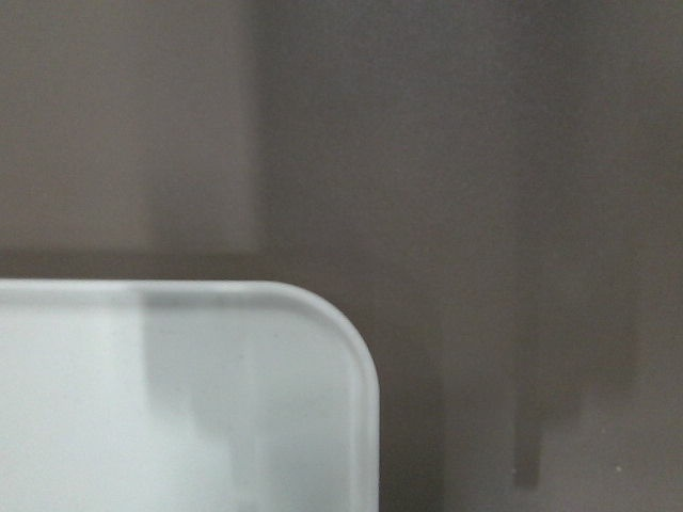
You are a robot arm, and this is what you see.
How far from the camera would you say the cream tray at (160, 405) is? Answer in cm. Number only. 16.9
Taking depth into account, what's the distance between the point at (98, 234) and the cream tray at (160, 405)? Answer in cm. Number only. 6.2
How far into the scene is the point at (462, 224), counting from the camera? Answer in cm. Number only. 15.4
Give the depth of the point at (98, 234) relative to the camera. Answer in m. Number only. 0.166
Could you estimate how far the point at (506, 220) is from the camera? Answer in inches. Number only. 6.0
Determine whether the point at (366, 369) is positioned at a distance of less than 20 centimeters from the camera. Yep.
